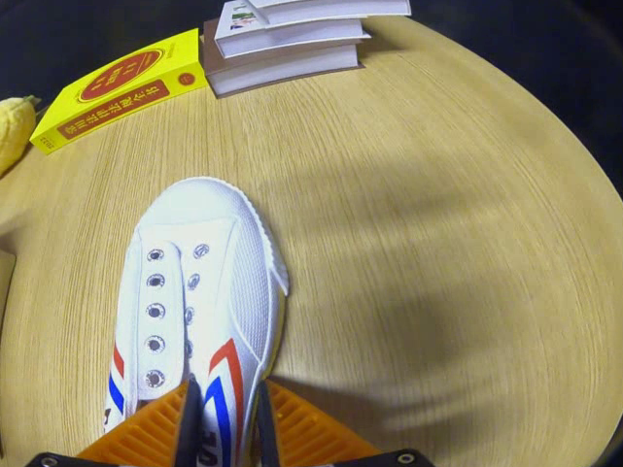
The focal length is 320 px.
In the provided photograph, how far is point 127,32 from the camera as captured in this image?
0.426 m

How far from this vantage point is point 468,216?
179 millimetres

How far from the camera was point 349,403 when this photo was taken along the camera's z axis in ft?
0.465

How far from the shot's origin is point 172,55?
0.308m

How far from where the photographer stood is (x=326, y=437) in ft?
0.292

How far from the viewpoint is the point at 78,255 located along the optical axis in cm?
21.6

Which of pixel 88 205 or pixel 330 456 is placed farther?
pixel 88 205

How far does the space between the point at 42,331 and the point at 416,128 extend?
353mm

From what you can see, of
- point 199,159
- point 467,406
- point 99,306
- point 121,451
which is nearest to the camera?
point 121,451

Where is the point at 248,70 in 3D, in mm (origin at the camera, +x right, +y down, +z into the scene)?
(-50, -185, 272)

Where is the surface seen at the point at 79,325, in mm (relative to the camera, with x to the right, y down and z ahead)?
(-170, 79, 182)

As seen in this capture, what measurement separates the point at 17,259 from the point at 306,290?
1.014ft

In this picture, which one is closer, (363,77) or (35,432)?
(35,432)

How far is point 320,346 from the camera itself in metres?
0.159

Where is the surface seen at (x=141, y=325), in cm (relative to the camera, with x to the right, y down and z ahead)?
(-8.2, 5.2, 13.5)

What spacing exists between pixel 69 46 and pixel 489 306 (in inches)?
30.91

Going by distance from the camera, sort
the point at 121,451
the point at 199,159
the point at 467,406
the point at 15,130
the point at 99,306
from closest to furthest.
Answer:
1. the point at 121,451
2. the point at 467,406
3. the point at 99,306
4. the point at 199,159
5. the point at 15,130

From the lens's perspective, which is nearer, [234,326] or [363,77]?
[234,326]

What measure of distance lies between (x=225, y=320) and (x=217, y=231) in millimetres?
56

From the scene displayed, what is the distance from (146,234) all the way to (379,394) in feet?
0.540

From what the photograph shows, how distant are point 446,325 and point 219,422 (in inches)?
4.88

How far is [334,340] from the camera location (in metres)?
0.159

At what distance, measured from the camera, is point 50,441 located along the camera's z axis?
0.130m
